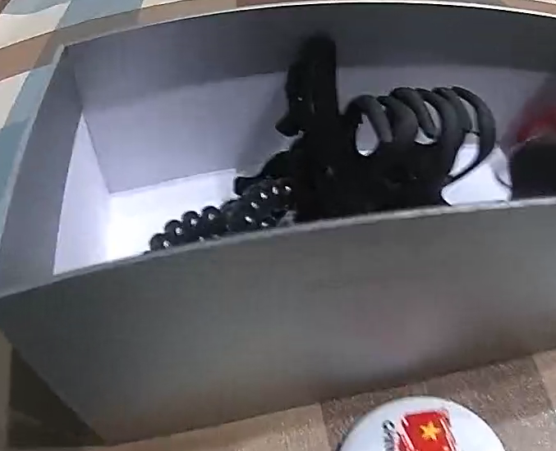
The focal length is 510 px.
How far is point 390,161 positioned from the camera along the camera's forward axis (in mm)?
128

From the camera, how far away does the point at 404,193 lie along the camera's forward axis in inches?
5.48

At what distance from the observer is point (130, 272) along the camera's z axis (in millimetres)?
75

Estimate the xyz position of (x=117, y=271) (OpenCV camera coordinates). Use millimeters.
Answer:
(-24, 6, 74)

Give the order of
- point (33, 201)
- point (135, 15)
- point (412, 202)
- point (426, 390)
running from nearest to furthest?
point (33, 201) < point (426, 390) < point (412, 202) < point (135, 15)

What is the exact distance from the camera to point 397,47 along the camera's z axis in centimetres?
15.7

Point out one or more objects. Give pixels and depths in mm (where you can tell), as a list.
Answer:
- grey box [355,291]: 89 mm
- dark beaded strand [223,218]

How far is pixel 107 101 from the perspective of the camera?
6.02 inches

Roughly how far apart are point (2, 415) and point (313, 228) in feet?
0.362

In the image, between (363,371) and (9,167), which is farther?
(9,167)

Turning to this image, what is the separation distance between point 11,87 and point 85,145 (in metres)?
0.158

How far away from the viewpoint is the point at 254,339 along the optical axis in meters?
0.094

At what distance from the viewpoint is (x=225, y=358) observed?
0.098m

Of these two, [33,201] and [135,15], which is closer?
[33,201]

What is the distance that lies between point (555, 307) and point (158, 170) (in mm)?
134

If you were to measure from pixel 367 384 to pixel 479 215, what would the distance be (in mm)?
58

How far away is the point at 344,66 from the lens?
0.160 meters

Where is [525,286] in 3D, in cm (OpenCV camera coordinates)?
(5.3, 1.1, 9.9)
